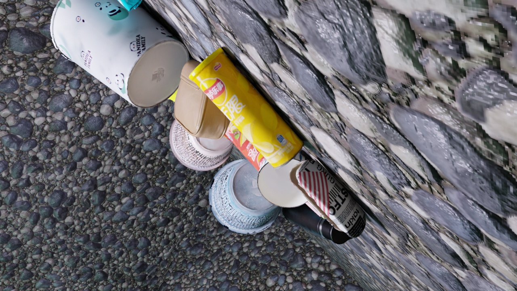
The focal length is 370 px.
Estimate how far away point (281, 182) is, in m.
0.707
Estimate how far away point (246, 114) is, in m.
0.584
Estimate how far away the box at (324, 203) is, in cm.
67.5
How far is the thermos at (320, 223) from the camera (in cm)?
99.3
